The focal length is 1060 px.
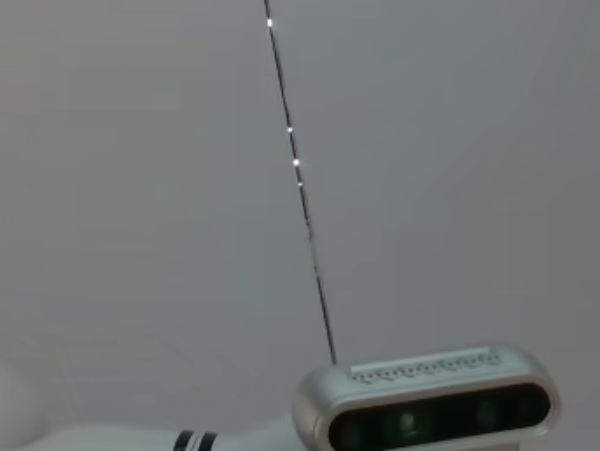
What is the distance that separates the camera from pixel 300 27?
97.0 centimetres

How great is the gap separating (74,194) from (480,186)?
362 mm

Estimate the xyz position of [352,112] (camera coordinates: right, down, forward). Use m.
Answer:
(0.048, -0.104, 0.967)

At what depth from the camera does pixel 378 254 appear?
37.64 inches

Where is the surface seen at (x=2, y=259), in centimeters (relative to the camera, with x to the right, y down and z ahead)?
(-25.0, 2.8, 92.8)

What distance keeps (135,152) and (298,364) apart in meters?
0.235

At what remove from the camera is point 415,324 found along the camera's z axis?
0.952m

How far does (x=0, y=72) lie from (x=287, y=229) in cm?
28.3

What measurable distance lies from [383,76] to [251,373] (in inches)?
11.60

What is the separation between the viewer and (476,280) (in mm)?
960

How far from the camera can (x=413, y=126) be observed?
969mm

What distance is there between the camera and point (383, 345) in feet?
3.109

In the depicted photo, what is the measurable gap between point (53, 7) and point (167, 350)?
1.046 ft

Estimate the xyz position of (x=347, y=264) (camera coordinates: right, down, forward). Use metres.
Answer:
(0.042, 0.036, 0.953)

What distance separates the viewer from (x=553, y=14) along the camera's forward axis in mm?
982

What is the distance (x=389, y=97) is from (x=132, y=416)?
36.1cm

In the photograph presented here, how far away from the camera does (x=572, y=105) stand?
979mm

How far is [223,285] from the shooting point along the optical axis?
3.092 feet
